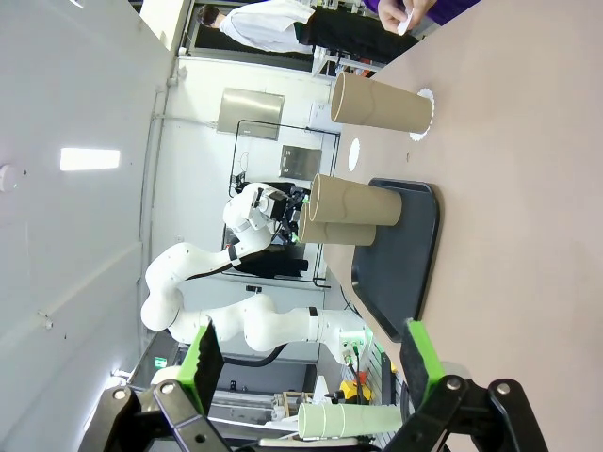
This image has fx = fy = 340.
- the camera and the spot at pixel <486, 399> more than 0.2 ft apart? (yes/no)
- Yes
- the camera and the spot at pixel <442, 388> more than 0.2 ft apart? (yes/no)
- Yes
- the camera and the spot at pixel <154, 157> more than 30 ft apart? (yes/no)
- No
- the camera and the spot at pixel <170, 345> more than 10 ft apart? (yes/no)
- Yes
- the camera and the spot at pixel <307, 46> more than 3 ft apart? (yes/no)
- Yes
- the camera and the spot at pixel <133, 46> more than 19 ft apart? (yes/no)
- No
